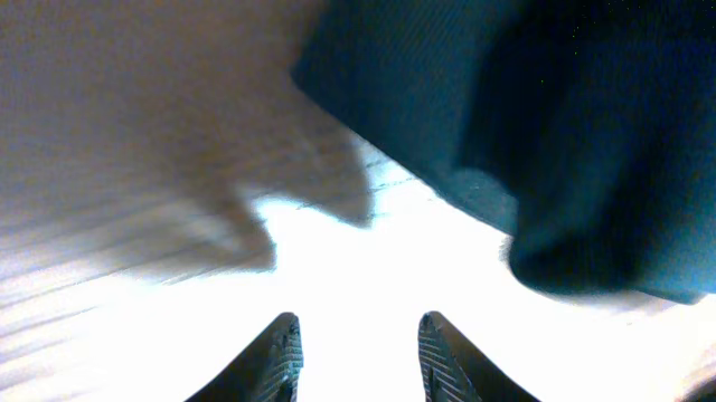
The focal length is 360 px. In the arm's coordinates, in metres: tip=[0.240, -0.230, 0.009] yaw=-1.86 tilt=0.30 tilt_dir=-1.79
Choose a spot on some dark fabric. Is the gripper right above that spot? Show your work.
Dark fabric: pixel (535, 99)
Where the gripper would land: (336, 278)
Offset right in the picture ≈ 0.059 m
Offset up in the picture ≈ 0.054 m
Picture right, in the arm's axes = (cos(yaw), sin(yaw)) = (cos(-1.86), sin(-1.86)) = (-0.285, -0.958)
Picture up, in the arm's axes = (-sin(yaw), cos(yaw)) = (0.958, -0.285)
Move = offset right × picture right + offset up × picture up = 0.059 × (-0.285, -0.958) + 0.054 × (0.958, -0.285) = (0.035, -0.072) m
Target = tip + move = (0.240, -0.230) + (0.035, -0.072) = (0.275, -0.302) m
Distance to move = √(0.035² + (-0.072)²) = 0.080 m
Lined up (within 0.02 m)? 0.080 ≥ 0.02, so no
